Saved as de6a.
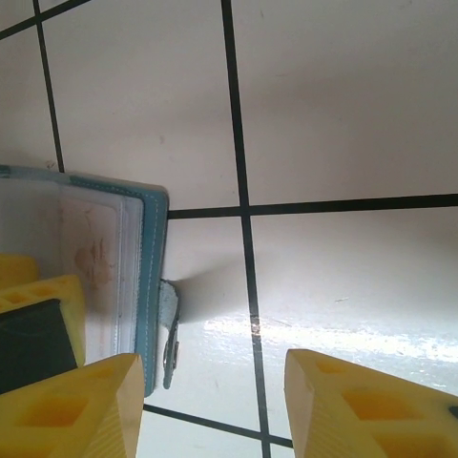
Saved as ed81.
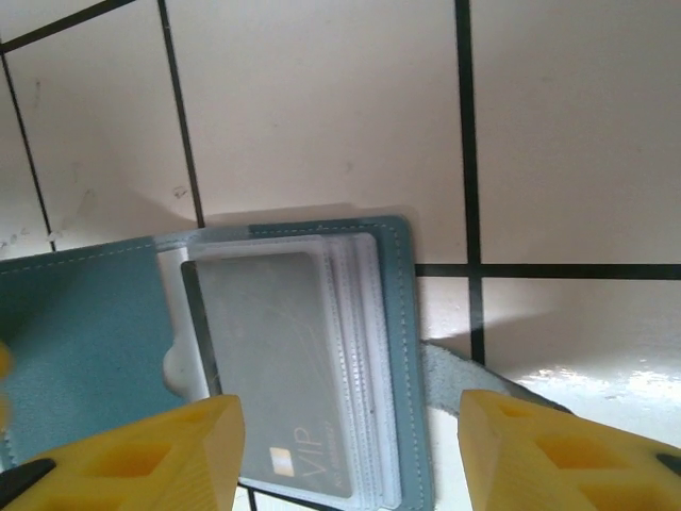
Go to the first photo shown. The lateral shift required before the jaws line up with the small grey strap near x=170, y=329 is 2 centimeters left.
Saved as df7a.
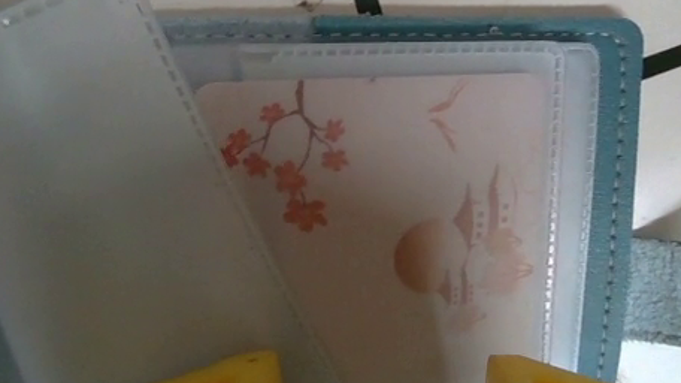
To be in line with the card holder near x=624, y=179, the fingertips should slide 4 centimeters right.
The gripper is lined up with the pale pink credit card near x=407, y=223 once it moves 0 centimeters right and 2 centimeters up.
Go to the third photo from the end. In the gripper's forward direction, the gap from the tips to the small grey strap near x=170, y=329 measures 7 centimeters.
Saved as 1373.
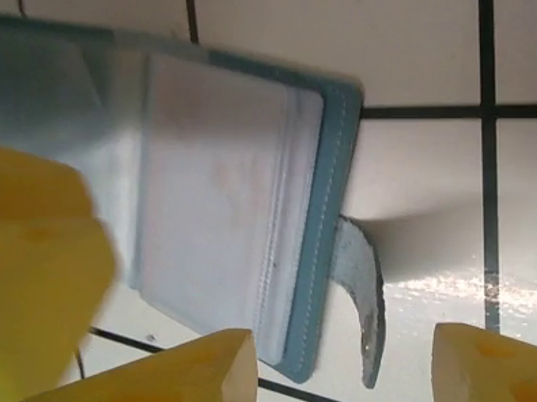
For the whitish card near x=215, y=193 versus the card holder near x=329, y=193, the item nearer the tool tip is the card holder.
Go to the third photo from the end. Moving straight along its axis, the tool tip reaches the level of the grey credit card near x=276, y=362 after 5 centimeters.
